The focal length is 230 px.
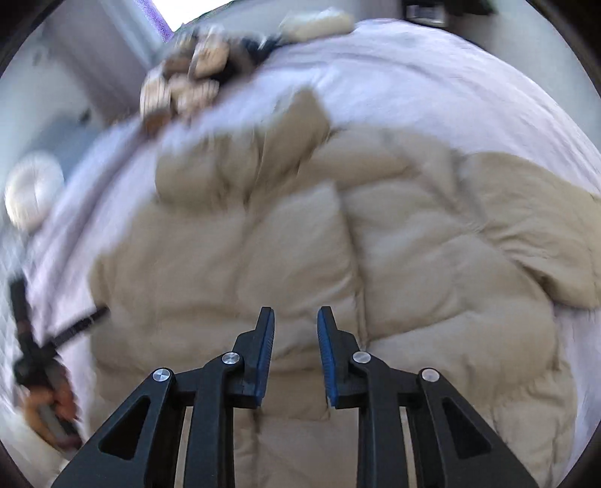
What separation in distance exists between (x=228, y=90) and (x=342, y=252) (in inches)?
24.20

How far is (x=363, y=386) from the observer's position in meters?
0.067

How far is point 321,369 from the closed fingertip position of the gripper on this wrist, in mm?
44

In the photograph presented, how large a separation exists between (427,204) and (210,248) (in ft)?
0.625

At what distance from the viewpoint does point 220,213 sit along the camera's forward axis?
231 millimetres

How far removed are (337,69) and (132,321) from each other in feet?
1.895

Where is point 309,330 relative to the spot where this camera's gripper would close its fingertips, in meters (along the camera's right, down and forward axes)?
(0.009, 0.014, 0.021)

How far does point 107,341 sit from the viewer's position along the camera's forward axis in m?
0.209

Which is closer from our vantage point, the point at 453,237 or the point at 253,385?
the point at 253,385

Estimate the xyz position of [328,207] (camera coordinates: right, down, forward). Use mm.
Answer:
(27, -40, 184)

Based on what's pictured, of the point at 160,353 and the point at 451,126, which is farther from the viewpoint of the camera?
the point at 451,126

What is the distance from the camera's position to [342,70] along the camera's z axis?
1.205ft

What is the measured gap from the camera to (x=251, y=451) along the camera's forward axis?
11.8 cm

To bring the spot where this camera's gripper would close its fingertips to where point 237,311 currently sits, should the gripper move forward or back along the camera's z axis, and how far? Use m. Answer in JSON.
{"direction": "forward", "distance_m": 0.042}

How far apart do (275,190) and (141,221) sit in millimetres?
191

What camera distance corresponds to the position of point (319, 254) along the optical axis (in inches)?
6.75

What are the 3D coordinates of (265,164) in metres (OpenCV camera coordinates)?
(-0.031, -0.097, 0.230)

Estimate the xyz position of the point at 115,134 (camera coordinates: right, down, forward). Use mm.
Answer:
(-994, -672, 847)

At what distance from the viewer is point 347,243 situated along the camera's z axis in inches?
6.77

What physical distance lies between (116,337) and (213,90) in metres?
0.580

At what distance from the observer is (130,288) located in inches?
8.51

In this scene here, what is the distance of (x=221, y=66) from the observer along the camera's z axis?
452mm

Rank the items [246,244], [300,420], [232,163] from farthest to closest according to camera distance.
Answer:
[232,163]
[246,244]
[300,420]

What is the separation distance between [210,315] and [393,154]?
0.214 m

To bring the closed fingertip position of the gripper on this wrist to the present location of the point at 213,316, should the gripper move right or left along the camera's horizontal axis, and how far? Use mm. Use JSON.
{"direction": "left", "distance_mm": 66}

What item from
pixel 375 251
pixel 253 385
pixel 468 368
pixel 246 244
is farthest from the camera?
pixel 246 244

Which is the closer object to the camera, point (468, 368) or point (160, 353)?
point (468, 368)
